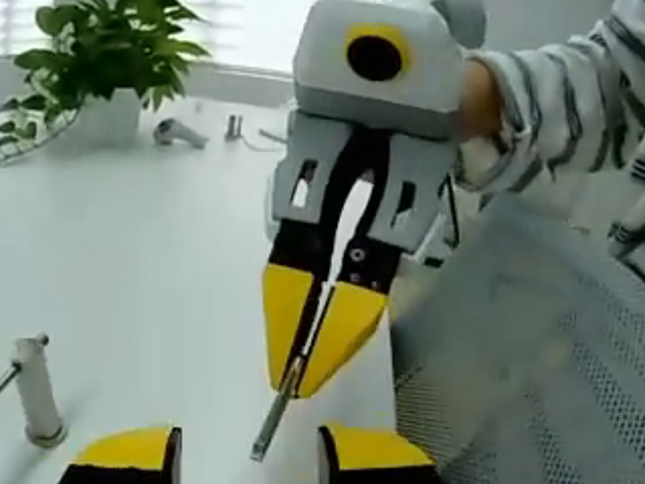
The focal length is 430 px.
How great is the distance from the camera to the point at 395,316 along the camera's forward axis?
1.321 ft

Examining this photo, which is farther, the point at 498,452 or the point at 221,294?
the point at 221,294

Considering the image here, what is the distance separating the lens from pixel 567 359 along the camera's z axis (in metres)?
0.239

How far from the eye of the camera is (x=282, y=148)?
1086 millimetres

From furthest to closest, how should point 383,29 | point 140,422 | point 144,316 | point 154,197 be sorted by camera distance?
point 154,197 > point 144,316 > point 140,422 > point 383,29

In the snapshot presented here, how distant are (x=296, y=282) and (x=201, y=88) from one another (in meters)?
2.461

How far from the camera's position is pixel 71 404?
0.218 meters

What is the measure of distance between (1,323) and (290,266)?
25.6 cm

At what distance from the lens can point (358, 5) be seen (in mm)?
150

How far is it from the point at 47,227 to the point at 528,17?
8.244 ft

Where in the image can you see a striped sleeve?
(593, 96)

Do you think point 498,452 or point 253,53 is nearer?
point 498,452

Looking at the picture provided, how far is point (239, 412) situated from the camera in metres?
0.256

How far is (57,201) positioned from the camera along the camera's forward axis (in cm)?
49.3

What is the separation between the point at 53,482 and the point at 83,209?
0.403 meters

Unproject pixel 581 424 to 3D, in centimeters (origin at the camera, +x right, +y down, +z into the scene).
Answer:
(15.2, 10.0, 19.6)

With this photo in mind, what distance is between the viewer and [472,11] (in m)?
0.161

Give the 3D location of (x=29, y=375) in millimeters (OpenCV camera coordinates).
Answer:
(-139, 66, 164)
